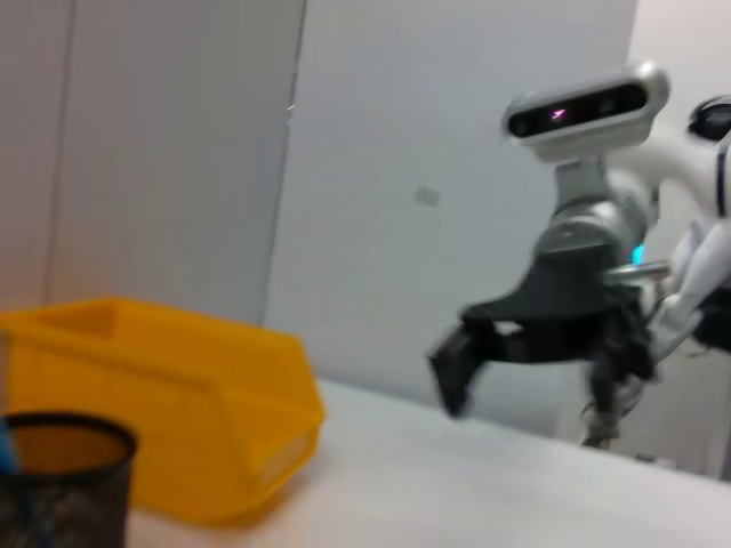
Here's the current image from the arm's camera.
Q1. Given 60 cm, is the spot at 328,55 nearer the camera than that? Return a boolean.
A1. false

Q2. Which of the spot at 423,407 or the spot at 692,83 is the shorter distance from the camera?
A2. the spot at 423,407

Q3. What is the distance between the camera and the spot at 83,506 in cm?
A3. 33.0 cm

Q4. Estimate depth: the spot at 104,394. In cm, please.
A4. 49.3 cm

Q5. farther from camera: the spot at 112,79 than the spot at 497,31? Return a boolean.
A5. false

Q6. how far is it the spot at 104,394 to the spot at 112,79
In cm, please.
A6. 26.7 cm

